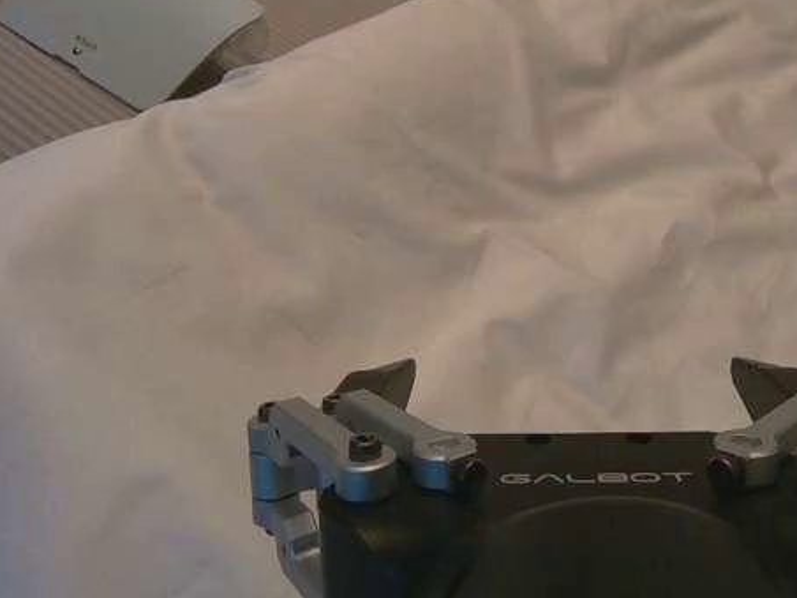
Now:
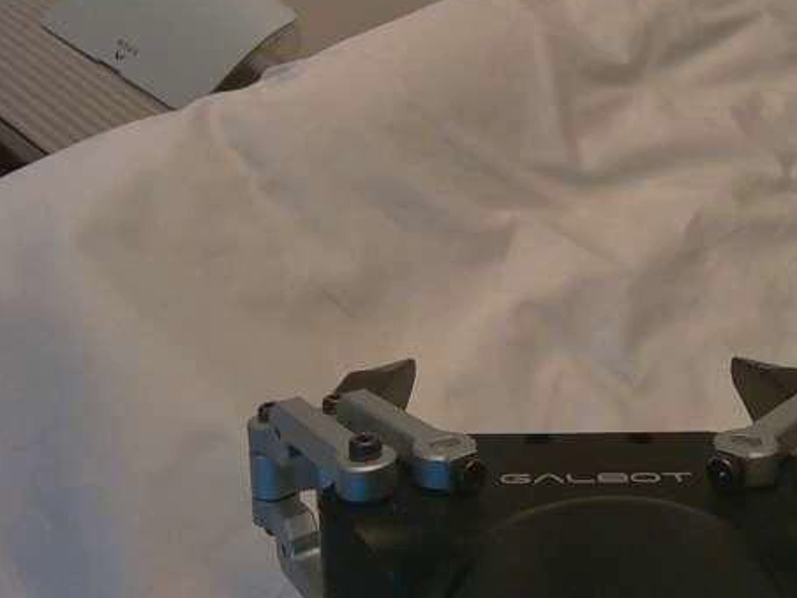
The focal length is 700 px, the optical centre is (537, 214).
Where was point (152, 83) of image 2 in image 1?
[111, 82]
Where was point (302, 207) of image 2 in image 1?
[261, 223]
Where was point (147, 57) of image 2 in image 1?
[107, 53]
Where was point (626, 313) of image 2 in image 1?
[601, 330]
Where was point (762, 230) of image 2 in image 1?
[741, 240]
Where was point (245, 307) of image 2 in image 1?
[197, 335]
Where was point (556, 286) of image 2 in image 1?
[528, 303]
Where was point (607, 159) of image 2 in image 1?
[583, 167]
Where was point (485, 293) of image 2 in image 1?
[455, 312]
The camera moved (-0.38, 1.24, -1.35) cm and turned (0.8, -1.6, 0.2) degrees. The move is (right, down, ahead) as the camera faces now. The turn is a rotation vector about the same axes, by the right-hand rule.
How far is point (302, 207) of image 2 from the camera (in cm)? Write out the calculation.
In image 1: (261, 223)
Lens distortion: small
Corrected for the turn = (261, 223) rotated by (-0.8, 1.6, -0.2) degrees = (283, 234)
Parallax in y = 234 - 207 = 27 px
Pixels from centre = 234 - 214 = 20 px
Depth = (focal length * move down - pixels from centre * move ahead) / parallax = (700 * 1.24 - 20 * (-1.35)) / 27 = (868 - (-27)) / 27 = 895 / 27 = 33.1 cm
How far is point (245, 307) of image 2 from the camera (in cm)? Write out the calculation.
In image 1: (197, 335)
Lens distortion: small
Corrected for the turn = (197, 335) rotated by (-0.8, 1.6, -0.2) degrees = (220, 345)
Parallax in y = 345 - 307 = 38 px
Pixels from centre = 345 - 214 = 131 px
Depth = (focal length * move down - pixels from centre * move ahead) / parallax = (700 * 1.24 - 131 * (-1.35)) / 38 = (868 - (-176.85)) / 38 = 1044.85 / 38 = 27.5 cm
